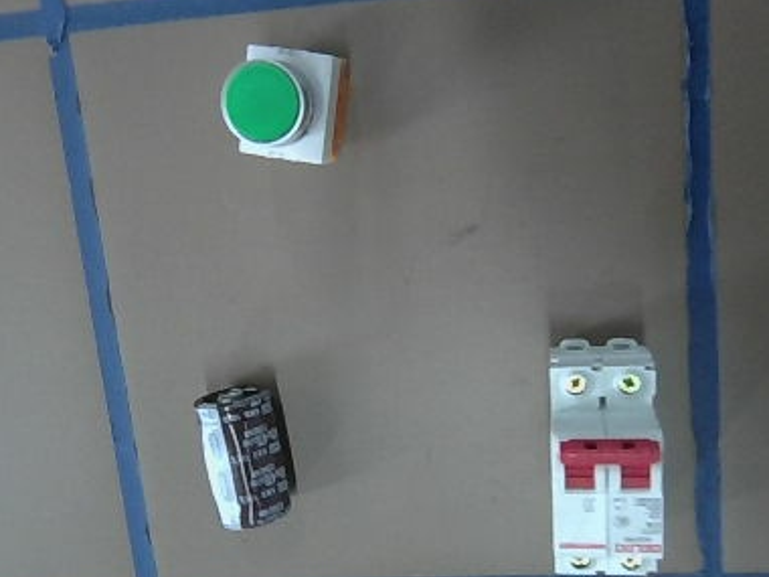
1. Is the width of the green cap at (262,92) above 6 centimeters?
No
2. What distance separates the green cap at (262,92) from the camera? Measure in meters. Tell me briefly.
Seen from the camera, the green cap at (262,92) lies at a depth of 0.294 meters.
